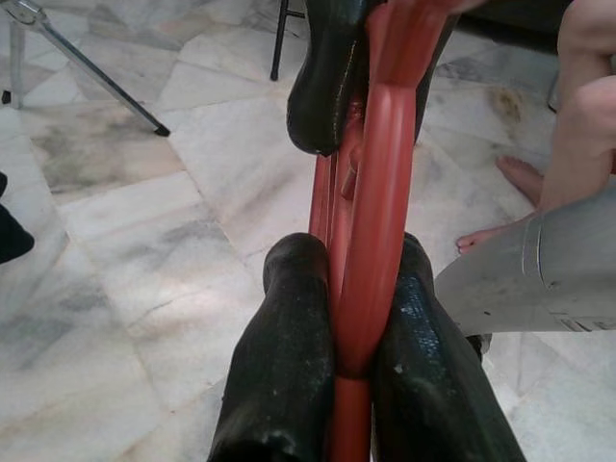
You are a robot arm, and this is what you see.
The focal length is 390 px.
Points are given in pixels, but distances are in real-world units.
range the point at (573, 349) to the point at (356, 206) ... 0.951 meters
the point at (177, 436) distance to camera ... 0.673 meters
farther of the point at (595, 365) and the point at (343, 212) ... the point at (595, 365)
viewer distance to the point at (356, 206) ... 0.063 meters
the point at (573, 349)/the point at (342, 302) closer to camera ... the point at (342, 302)
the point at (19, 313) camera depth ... 0.767 meters
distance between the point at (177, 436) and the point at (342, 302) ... 0.741 meters
